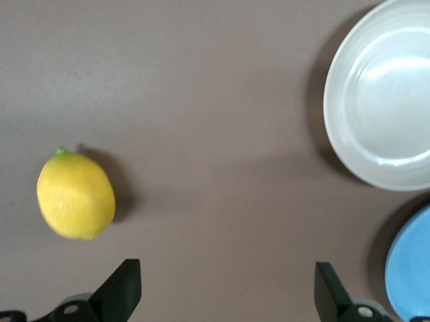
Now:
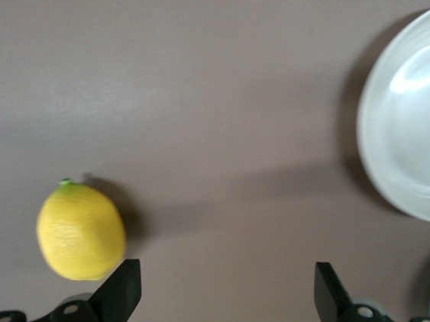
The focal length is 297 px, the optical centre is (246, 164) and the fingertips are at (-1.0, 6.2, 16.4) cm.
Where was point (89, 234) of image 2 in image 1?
[84, 195]
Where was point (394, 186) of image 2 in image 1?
[358, 161]
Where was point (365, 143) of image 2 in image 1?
[331, 128]
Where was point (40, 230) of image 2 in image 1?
[40, 192]
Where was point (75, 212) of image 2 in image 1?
[70, 176]
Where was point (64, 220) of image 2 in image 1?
[60, 182]
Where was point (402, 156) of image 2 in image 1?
[364, 136]
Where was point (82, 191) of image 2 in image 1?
[76, 160]
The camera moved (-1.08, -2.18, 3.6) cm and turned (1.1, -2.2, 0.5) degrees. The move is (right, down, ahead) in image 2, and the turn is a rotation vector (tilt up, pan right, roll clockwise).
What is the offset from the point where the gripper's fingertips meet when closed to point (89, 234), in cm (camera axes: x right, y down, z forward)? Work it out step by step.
Same point in image 1: (84, 195)
Lens distortion: small
With the camera's turn undone = (84, 195) rotated by (-1.1, 2.2, -0.5) degrees = (98, 201)
Shift in y = 201 - 234 = -33 px
Pixels from centre = 201 - 164 = 37 px
Depth = (focal length * move down - pixels from centre * move ahead) / shift = (297 * (-2.18) - 37 * 3.6) / (-33) = (-647.46 - 133.2) / (-33) = -780.66 / (-33) = 23.7 cm
Right of the camera = (x - centre x) * depth / focal length = (89 - 246) * 23.7 / 297 = -12.5 cm
Down from the camera = (y - centre y) * depth / focal length = (234 - 164) * 23.7 / 297 = 5.6 cm
Offset = (right, down, depth) - fingertips = (-12.5, 5.6, 23.7) - (-1.0, 6.2, 16.4) = (-11.5, -0.6, 7.3) cm
Is that point where the fingertips would close? no
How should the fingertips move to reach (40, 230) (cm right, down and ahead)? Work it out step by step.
Same point in image 1: (40, 192)
Lens distortion: small
With the camera's turn undone = (40, 192) rotated by (-1.1, 2.2, -0.5) degrees = (56, 199)
Shift in y = 199 - 230 = -31 px
Pixels from centre = 199 - 164 = 35 px
Depth = (focal length * move down - pixels from centre * move ahead) / shift = (297 * (-2.18) - 35 * 3.6) / (-31) = (-647.46 - 126) / (-31) = -773.46 / (-31) = 25.0 cm
Right of the camera ~ -17.6 cm
Down from the camera ~ 5.7 cm
Offset = (right, down, depth) - fingertips = (-17.6, 5.7, 25.0) - (-1.0, 6.2, 16.4) = (-16.6, -0.5, 8.6) cm
Is that point where the fingertips would close? no
